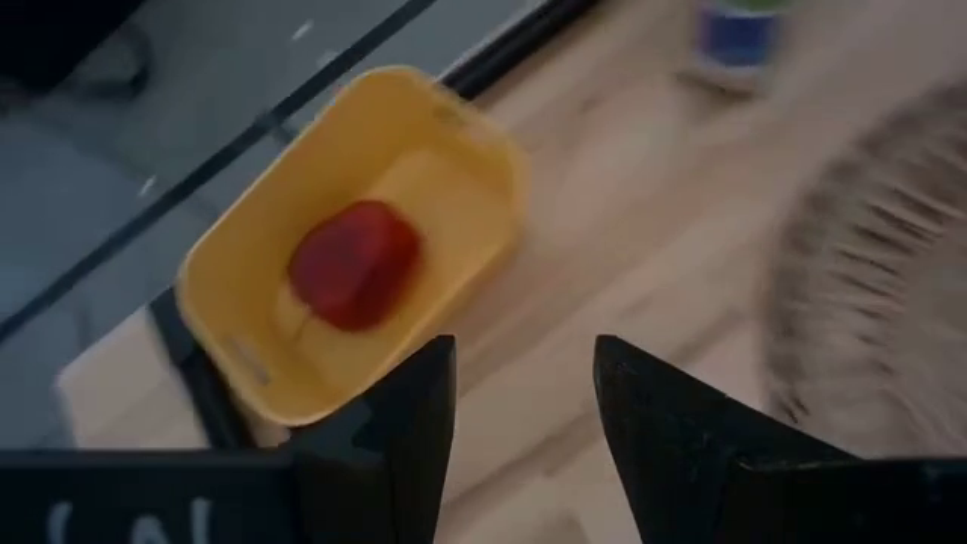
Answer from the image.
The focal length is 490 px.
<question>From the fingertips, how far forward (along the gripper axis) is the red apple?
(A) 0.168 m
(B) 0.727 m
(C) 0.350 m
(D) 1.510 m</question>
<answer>(A) 0.168 m</answer>
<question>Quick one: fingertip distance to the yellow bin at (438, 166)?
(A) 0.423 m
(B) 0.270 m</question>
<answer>(B) 0.270 m</answer>
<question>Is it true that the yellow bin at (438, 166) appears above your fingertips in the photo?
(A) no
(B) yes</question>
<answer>(B) yes</answer>
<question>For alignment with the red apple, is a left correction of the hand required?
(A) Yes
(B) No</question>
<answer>(A) Yes</answer>
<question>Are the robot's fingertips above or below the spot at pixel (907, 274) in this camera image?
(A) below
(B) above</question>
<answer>(A) below</answer>
